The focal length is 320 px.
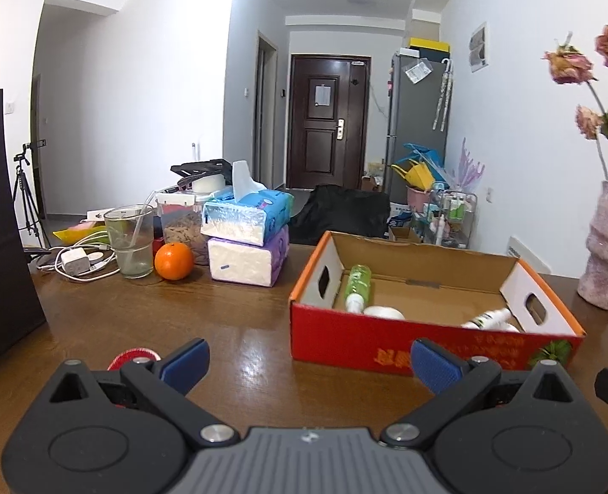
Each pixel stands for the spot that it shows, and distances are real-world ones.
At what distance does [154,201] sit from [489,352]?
539 millimetres

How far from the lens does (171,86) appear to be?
247.3 centimetres

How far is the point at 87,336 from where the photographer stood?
324mm

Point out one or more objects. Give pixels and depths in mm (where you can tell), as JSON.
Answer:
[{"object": "white spray bottle", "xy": [489, 318], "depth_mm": 320}, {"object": "red cardboard box", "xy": [396, 338], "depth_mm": 282}, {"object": "glass", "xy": [129, 241]}, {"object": "green bottle", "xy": [358, 283], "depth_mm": 426}]

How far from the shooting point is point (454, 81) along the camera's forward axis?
237.8cm

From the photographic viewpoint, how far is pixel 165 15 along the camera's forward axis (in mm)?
2213

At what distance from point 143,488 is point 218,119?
9.348 ft

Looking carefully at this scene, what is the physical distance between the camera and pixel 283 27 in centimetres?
380.2

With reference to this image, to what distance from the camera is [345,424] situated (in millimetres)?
243

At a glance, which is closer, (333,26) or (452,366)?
(452,366)

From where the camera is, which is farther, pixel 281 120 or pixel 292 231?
pixel 281 120

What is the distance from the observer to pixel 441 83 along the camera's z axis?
8.243 ft

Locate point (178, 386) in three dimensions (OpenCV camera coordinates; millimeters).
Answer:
(-46, 50, 101)

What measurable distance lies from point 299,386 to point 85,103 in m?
3.830

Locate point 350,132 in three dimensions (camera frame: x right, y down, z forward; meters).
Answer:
(0.677, -1.707, 4.456)

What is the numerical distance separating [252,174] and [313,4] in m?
2.491

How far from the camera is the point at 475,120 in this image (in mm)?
1932

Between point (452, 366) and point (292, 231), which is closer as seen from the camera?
point (452, 366)
